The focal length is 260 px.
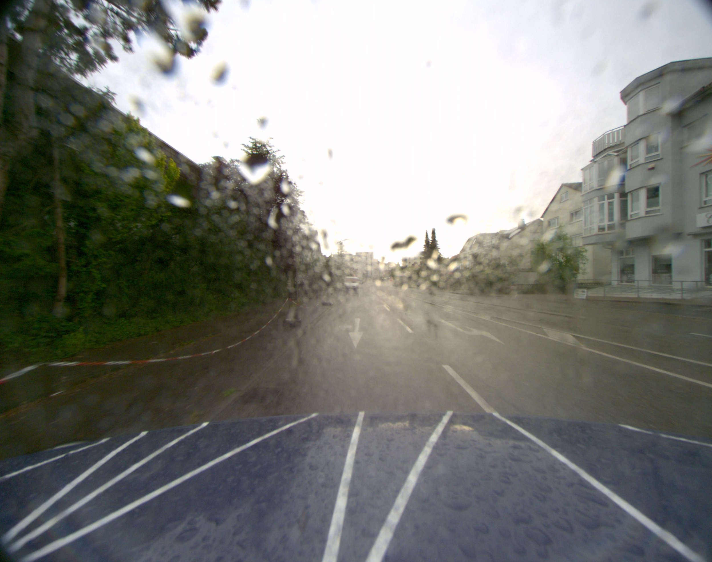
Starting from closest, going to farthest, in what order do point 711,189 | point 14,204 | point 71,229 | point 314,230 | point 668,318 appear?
point 14,204
point 71,229
point 668,318
point 711,189
point 314,230

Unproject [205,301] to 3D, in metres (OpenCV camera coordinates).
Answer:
(-5.99, 0.83, 10.61)

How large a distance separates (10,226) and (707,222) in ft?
81.4

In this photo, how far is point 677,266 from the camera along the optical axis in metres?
13.7

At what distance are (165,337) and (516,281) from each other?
33.1 meters

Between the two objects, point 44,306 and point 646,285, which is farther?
point 646,285

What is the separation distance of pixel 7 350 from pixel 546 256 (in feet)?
104

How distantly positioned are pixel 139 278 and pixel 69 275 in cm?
176

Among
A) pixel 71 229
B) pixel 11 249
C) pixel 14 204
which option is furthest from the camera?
pixel 71 229

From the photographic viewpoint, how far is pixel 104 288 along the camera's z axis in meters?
7.19

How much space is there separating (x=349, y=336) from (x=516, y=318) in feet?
23.8

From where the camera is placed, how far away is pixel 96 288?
6924 mm

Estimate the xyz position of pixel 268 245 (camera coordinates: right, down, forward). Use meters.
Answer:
(-4.64, -1.90, 14.02)

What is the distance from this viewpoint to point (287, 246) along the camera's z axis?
53.3 ft

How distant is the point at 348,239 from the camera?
146ft

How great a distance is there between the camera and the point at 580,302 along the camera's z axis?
51.1 ft

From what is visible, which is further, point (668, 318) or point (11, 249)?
point (668, 318)

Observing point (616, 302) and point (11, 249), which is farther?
point (616, 302)

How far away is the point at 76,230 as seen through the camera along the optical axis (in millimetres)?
6543

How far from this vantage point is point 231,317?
467 inches

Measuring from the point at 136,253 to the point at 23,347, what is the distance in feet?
10.6

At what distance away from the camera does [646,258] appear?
1551 cm

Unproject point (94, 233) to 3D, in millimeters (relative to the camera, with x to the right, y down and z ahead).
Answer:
(-6618, -1200, 6777)
